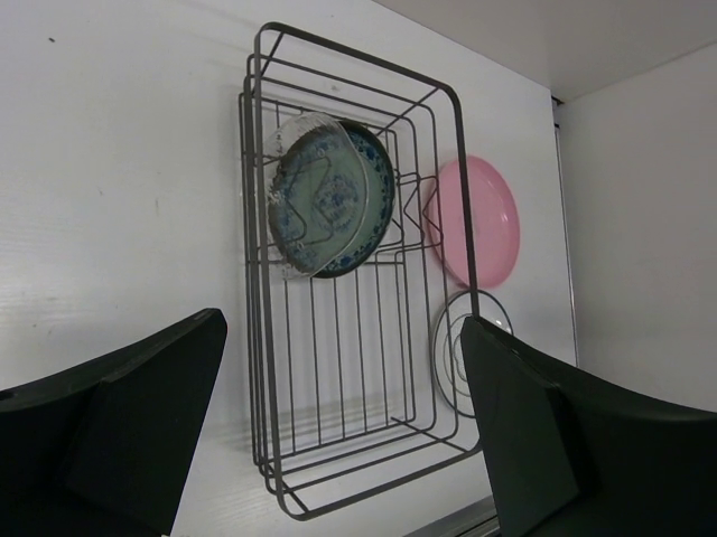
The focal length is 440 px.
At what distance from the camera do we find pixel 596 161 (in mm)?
869

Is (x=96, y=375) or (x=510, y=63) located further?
(x=510, y=63)

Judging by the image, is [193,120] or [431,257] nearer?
[193,120]

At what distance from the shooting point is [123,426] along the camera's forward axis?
0.289ft

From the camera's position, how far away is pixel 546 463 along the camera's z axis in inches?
3.22

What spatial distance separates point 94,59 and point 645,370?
0.934 metres

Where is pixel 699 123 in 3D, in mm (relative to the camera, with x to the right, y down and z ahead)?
(580, -253, 740)

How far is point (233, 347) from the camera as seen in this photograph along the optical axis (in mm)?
430

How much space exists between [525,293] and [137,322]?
1.950ft

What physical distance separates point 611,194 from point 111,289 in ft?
2.825

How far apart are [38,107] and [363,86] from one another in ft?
1.059

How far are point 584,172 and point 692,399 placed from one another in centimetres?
45.8

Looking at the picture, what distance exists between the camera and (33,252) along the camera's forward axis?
341mm

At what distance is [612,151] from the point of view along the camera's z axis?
0.846 metres

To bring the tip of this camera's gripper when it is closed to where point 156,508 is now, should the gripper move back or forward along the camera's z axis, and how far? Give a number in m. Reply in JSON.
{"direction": "back", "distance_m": 0.047}

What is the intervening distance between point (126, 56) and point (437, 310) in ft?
1.489

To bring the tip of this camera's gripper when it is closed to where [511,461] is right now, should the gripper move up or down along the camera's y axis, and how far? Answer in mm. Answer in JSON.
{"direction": "down", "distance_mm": 27}

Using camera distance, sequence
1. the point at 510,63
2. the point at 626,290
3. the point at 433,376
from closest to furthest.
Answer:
the point at 433,376 → the point at 510,63 → the point at 626,290

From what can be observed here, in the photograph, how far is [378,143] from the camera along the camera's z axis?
0.391 meters

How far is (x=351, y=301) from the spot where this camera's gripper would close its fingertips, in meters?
0.369

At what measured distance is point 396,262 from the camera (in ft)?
1.857

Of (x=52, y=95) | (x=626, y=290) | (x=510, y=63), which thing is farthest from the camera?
(x=626, y=290)

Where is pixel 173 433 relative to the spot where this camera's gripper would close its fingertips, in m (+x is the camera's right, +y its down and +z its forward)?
(-0.041, 0.024, -0.038)

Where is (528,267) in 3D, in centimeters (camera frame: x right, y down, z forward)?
(29.0, -0.8, 75.1)

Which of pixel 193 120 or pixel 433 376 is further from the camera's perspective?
pixel 433 376

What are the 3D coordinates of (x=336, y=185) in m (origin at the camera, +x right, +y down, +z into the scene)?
(-0.020, -0.081, 0.408)

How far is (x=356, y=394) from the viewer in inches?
20.04
